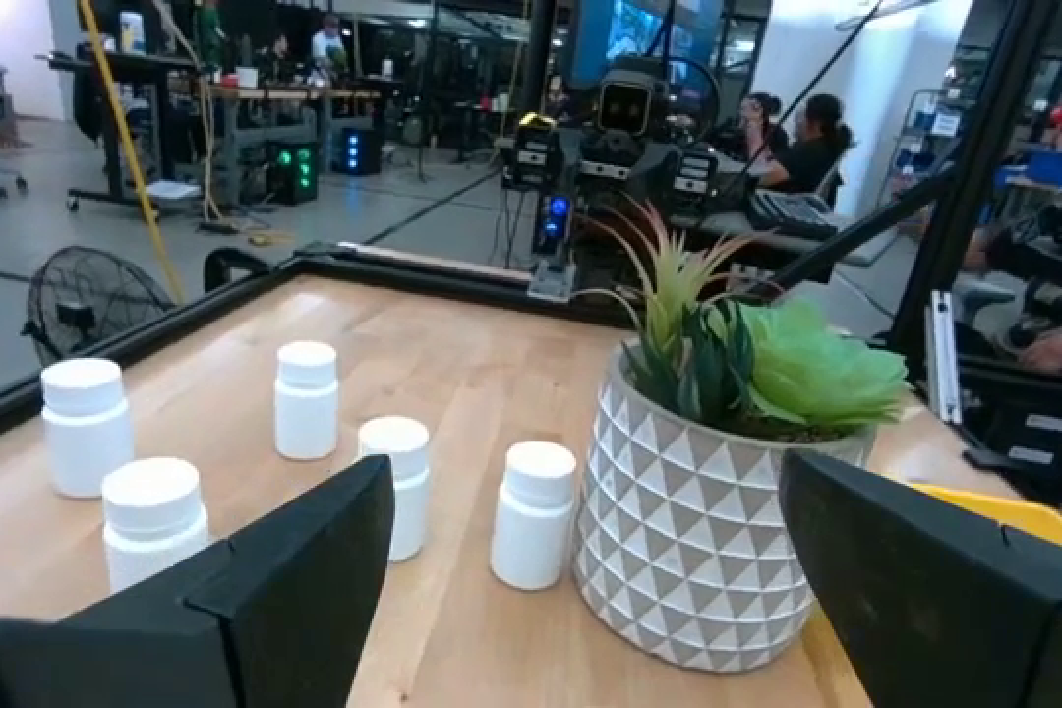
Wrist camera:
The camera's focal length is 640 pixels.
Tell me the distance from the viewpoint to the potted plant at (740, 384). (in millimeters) In this image, the depth of the potted plant at (740, 384) is roughly 262 mm.
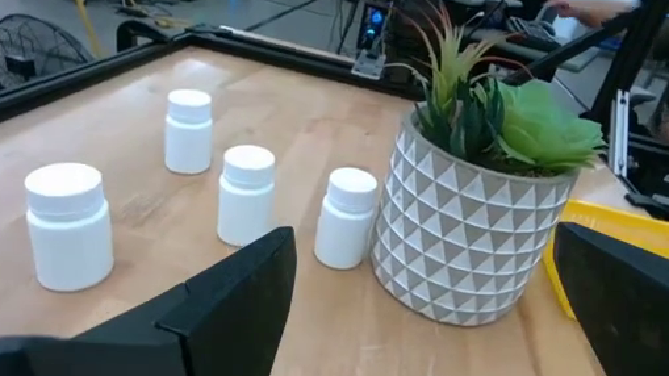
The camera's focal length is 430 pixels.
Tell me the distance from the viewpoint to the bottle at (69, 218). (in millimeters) In this image, the depth of the bottle at (69, 218) is roughly 237 mm.
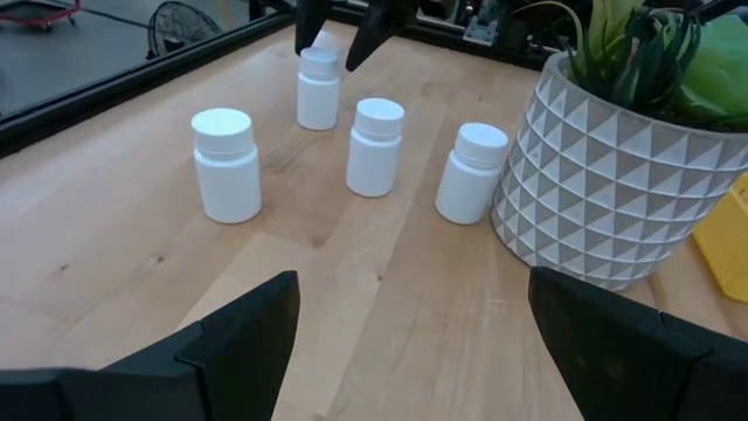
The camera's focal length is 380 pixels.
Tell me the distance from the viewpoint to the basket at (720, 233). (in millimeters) In this image, the depth of the basket at (720, 233) is roughly 299 mm.
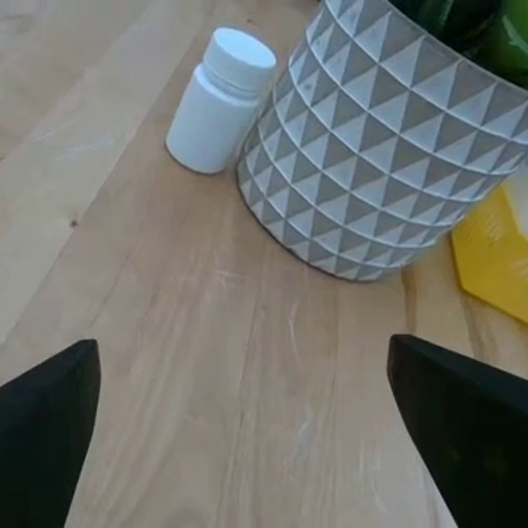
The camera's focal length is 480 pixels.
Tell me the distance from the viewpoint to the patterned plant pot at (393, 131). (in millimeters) In this image, the depth of the patterned plant pot at (393, 131) is roughly 205 mm.
